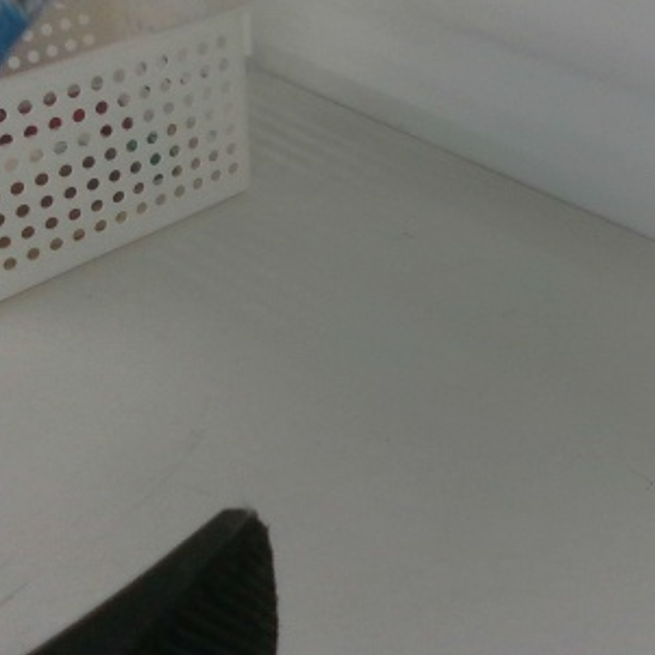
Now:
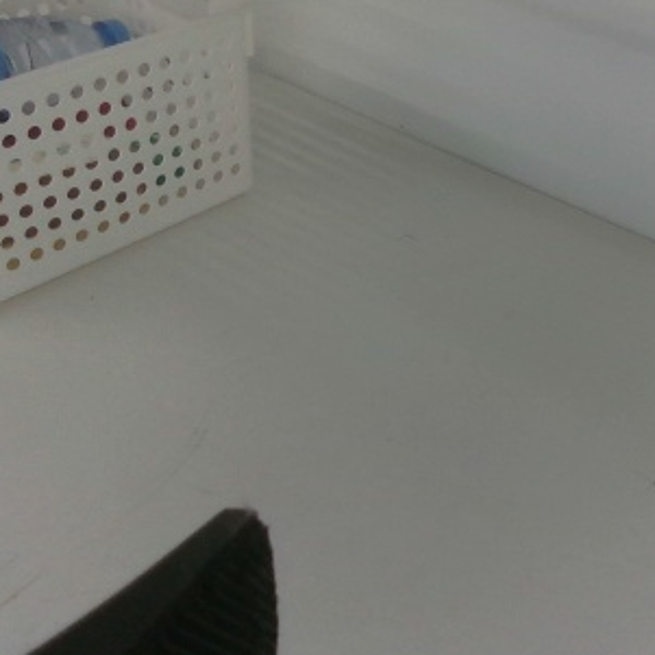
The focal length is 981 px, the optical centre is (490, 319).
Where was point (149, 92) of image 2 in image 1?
[146, 91]
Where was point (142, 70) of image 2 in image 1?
[139, 69]
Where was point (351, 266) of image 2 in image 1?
[349, 265]
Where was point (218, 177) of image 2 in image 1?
[216, 176]
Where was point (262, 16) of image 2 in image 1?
[259, 14]
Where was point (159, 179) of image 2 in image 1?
[157, 178]
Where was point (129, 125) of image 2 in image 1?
[126, 124]
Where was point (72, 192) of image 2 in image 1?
[69, 192]
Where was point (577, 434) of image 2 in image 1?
[576, 433]
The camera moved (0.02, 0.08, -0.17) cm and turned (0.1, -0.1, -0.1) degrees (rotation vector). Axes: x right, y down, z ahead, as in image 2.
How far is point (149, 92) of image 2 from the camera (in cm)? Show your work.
Match in image 1: (146, 91)
Lens distortion: small
Corrected for the turn = (146, 91) rotated by (-0.1, 0.1, 0.1) degrees = (148, 92)
Disparity in x = 148 - 149 = -1 px, too small to triangulate
Depth by eye ~ 62.3 cm
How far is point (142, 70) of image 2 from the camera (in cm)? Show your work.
Match in image 1: (139, 69)
Lens distortion: small
Corrected for the turn = (139, 69) rotated by (-0.1, 0.1, 0.1) degrees = (142, 70)
Disparity in x = 142 - 142 = 0 px, too small to triangulate
Depth by eye ~ 61.2 cm
